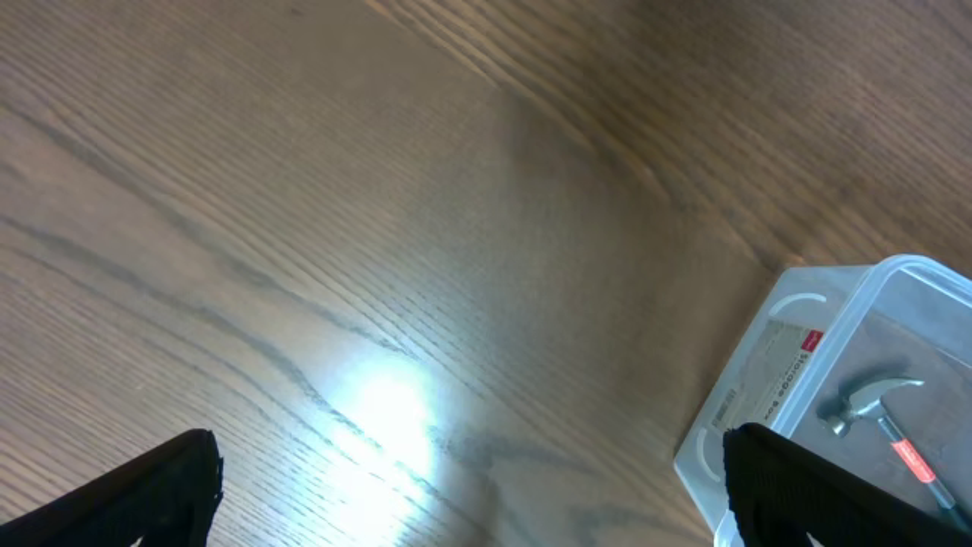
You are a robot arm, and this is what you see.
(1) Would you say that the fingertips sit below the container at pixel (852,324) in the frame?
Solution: yes
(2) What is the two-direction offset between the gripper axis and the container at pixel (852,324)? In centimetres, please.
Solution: 17.9 centimetres right, 5.5 centimetres down
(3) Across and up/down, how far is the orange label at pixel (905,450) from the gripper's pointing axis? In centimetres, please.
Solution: 28.5 centimetres right, 18.2 centimetres down
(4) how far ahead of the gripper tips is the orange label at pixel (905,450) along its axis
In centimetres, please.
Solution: 17.7 centimetres
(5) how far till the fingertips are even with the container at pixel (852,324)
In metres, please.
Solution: 0.135 metres
